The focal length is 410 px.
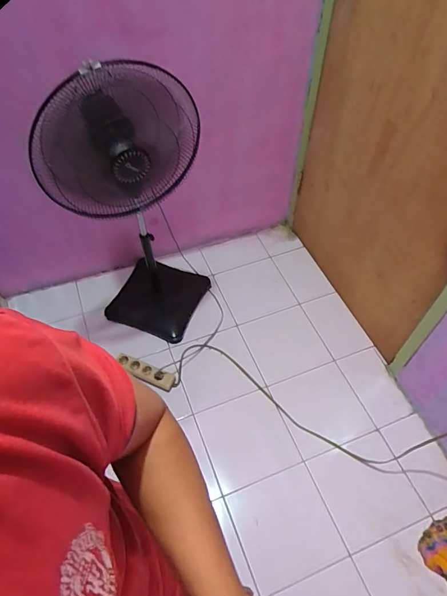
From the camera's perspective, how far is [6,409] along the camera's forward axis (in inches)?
8.91

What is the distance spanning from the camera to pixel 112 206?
116.7cm

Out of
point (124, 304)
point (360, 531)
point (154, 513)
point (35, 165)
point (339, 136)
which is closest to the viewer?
point (154, 513)

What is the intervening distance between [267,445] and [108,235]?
1.01m

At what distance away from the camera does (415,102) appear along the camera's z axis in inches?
42.80

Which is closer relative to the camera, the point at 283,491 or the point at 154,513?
the point at 154,513

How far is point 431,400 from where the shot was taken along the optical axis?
1.40 m

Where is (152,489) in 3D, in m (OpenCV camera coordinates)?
(-0.070, 0.187, 0.404)

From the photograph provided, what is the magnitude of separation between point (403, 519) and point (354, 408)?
0.38 meters

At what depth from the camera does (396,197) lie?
1302mm

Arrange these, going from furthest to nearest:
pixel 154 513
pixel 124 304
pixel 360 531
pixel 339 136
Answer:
pixel 124 304
pixel 339 136
pixel 360 531
pixel 154 513

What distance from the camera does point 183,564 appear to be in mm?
377

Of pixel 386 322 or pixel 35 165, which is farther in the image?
pixel 386 322

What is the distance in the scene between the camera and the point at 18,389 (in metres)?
0.24

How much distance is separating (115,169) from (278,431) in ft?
3.42

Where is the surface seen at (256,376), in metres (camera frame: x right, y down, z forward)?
(0.132, 0.308, 1.631)

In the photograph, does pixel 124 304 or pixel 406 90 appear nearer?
pixel 406 90

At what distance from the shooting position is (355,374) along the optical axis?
5.327 feet

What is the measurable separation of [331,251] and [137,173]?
1098 millimetres

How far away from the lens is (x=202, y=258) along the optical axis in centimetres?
191.4

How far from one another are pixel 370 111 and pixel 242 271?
2.889ft

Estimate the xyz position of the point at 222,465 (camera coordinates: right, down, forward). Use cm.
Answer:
(-0.5, 57.5, 142.2)

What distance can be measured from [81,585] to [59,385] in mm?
124
